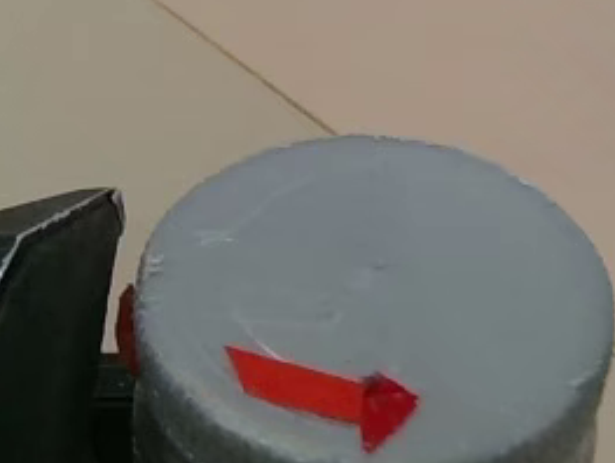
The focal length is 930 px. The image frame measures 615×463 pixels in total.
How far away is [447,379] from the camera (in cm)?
7.6

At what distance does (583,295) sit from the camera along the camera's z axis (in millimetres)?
86

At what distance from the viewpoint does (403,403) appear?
0.074 m

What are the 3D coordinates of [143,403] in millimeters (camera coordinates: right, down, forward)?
(-13, 14, 76)

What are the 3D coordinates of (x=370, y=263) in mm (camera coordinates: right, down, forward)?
(6, 3, 85)

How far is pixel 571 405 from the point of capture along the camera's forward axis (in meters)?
0.076

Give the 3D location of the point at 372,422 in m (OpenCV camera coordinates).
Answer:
(0.005, 0.015, 0.073)

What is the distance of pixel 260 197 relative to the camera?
8.4cm

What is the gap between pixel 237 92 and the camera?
439mm

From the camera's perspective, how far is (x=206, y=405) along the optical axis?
0.073m

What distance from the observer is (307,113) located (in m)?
0.431

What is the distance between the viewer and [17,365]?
7.2cm
